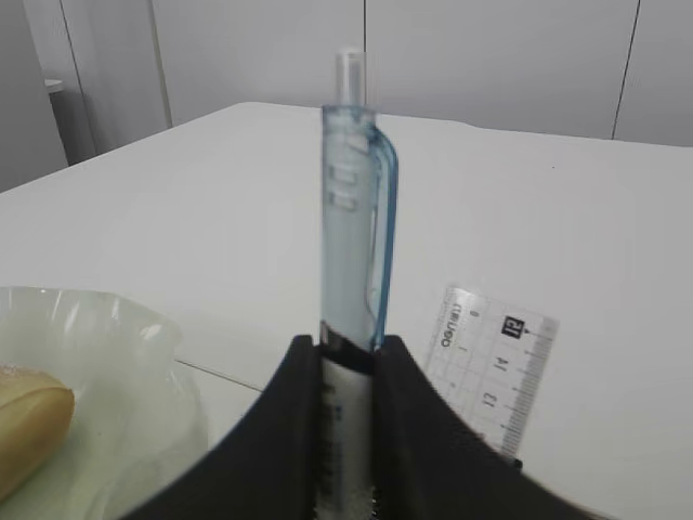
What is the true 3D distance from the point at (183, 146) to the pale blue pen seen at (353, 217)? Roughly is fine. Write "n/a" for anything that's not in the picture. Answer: ~724 millimetres
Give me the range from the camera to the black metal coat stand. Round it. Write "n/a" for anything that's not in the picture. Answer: n/a
